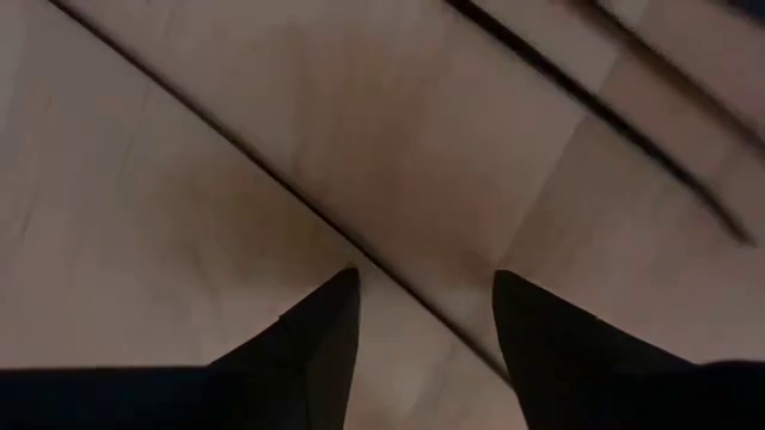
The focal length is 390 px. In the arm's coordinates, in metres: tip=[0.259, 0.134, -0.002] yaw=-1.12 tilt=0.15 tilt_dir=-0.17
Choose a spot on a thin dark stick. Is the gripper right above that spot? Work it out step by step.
Thin dark stick: at (340, 229)
Where the gripper would land: (421, 278)
Offset right in the image: about -0.023 m
Offset up in the image: about 0.015 m
Image right, in the arm's axes = (cos(yaw), sin(yaw)) = (cos(-1.12), sin(-1.12)) = (0.436, -0.900)
Image up, in the arm's axes = (-sin(yaw), cos(yaw)) = (0.900, 0.436)
Move = offset right * image right + offset up * image up = -0.023 * (0.436, -0.900) + 0.015 * (0.900, 0.436) = (0.003, 0.027) m
Target = tip + move = (0.259, 0.134) + (0.003, 0.027) = (0.262, 0.161) m
Length of the move = sqrt(0.003^2 + 0.027^2) = 0.027 m
Lined up (within 0.02 m)? 0.027 >= 0.02, so no
